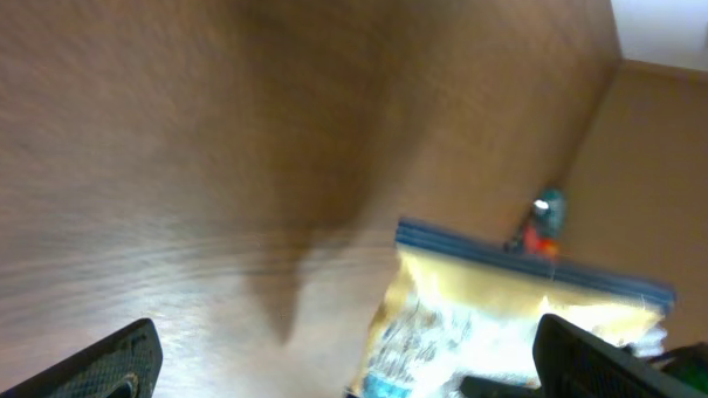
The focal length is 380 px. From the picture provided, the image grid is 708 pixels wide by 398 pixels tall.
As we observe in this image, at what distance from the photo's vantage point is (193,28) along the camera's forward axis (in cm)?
17.5

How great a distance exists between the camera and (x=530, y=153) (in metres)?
0.600

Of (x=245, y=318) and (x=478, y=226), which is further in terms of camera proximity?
(x=478, y=226)

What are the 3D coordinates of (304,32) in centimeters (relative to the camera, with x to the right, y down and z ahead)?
(-2.8, -9.6, 21.9)

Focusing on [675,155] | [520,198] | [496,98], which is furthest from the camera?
[675,155]

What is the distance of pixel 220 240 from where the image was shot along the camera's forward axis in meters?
0.234

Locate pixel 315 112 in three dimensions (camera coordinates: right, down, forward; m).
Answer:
(-0.025, -0.056, 0.249)

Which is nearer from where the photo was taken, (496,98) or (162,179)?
(162,179)

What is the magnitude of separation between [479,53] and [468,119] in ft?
0.224

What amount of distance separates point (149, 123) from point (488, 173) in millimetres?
430

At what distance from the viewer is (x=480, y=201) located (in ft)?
1.723

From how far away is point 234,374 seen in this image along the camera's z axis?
0.294 metres

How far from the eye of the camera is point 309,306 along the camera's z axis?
0.329 metres

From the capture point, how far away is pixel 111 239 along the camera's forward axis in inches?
7.29

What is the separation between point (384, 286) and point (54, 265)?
0.308 m

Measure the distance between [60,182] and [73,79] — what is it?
44 mm

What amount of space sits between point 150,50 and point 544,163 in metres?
0.673

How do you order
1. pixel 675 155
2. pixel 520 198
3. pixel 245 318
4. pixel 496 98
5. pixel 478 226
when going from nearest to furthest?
pixel 245 318 → pixel 496 98 → pixel 478 226 → pixel 520 198 → pixel 675 155

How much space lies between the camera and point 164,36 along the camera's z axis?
0.551 feet

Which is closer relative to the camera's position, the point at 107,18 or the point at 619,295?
the point at 107,18

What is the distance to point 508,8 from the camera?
0.374m

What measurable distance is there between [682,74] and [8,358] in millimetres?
1077

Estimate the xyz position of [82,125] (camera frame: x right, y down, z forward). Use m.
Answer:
(-0.115, -0.031, 0.159)
